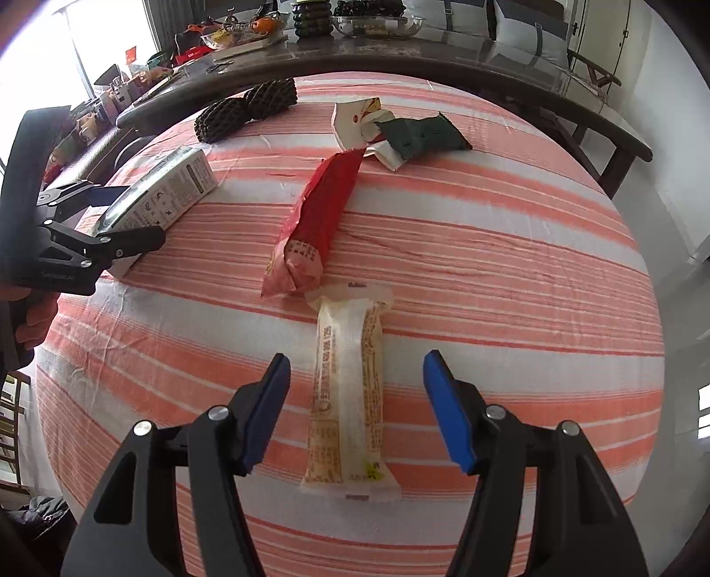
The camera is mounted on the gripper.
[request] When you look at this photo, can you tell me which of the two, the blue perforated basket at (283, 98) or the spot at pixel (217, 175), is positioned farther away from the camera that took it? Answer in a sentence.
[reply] No blue perforated basket in view, so I can't say.
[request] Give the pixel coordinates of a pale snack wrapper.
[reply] (349, 400)
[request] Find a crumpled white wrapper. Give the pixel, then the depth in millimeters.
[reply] (355, 118), 204 mm
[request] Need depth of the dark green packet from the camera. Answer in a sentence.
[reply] It's 200 mm away.
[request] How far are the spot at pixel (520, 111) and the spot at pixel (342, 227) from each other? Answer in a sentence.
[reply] I get 887 mm.
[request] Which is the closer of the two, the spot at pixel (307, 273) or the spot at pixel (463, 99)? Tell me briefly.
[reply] The spot at pixel (307, 273), it seems.
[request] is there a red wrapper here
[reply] Yes.
